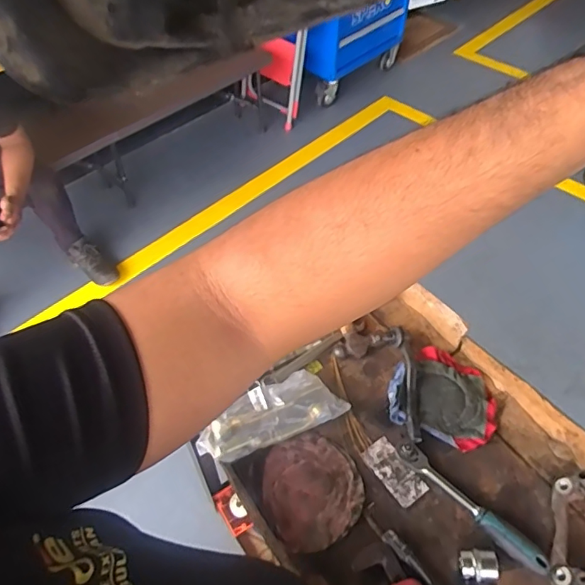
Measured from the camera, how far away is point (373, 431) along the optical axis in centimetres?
79.5

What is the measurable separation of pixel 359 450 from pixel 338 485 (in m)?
0.067

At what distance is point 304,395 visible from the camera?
2.588 ft

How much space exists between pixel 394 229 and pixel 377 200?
0.70 inches

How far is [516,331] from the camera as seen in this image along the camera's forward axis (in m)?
1.936

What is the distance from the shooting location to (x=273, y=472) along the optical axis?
74.0 centimetres

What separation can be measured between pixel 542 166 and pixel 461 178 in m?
0.038

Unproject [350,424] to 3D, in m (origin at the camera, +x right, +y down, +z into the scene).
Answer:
(0.094, 0.214, 0.800)

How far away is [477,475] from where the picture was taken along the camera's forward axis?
2.447 ft

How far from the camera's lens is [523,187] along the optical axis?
24.9cm

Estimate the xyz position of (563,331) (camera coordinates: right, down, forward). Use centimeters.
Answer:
(103.7, 15.0, 188.9)

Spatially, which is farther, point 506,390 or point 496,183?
point 506,390

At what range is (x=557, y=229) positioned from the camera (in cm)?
212.9

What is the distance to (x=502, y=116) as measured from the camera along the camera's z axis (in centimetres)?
24.2

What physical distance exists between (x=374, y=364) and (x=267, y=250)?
62.9 centimetres

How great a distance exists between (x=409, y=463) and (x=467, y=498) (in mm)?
94

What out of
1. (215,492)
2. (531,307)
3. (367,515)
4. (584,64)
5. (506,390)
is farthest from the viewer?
(531,307)

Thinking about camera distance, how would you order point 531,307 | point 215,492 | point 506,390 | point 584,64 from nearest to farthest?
point 584,64, point 506,390, point 215,492, point 531,307

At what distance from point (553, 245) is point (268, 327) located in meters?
2.111

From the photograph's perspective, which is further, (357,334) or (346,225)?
(357,334)

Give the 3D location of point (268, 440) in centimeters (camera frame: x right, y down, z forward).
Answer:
(-3.6, 22.6, 75.6)

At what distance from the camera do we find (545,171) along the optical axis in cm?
24.4

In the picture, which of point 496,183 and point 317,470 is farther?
point 317,470
